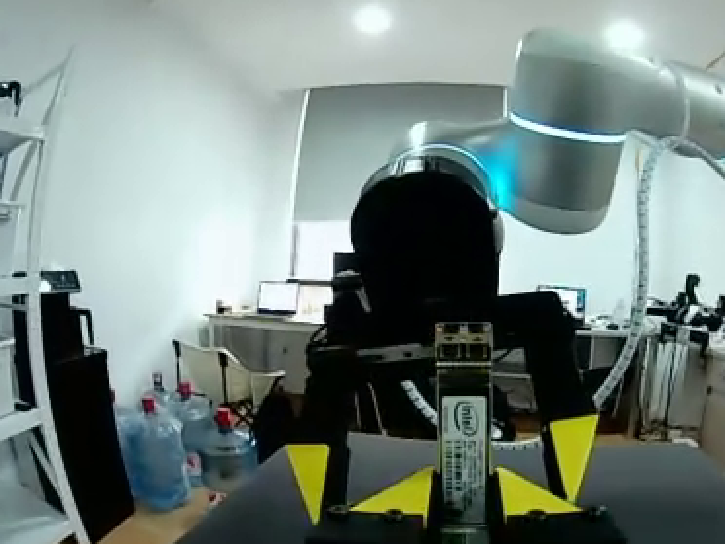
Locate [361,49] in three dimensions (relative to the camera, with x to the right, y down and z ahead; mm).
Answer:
(-90, -1550, 2586)

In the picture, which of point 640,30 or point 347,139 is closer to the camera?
point 640,30

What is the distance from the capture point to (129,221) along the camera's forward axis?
78.85 inches

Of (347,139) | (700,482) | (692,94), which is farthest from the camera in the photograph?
(347,139)

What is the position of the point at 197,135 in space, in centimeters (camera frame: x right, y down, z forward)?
(-113.9, -91.1, 249.8)

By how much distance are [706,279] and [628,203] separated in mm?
863

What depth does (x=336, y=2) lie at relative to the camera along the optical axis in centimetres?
203.2

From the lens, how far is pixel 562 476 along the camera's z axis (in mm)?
119

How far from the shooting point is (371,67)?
283.9 centimetres

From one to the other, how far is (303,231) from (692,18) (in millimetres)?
3099

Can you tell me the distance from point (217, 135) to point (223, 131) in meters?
0.08

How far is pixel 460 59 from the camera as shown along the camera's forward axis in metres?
2.56

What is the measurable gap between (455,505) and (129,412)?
1959mm

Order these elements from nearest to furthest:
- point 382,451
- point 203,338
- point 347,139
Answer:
point 382,451
point 203,338
point 347,139

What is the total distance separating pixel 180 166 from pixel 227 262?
0.83 metres

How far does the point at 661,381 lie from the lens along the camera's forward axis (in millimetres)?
1938

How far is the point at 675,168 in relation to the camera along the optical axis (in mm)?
2398

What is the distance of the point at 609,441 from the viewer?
2073 mm

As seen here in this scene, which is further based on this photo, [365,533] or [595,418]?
[595,418]

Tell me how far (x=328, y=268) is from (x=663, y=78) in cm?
307.4

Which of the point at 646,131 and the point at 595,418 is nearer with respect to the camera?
the point at 595,418

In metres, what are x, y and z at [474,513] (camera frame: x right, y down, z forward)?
(0.027, 0.063, 0.091)

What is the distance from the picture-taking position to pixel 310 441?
0.525 feet
